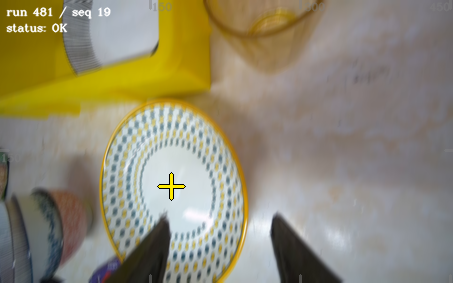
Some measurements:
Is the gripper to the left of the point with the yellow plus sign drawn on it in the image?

Nope.

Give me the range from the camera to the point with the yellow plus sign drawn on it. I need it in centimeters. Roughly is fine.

Around 22 cm.

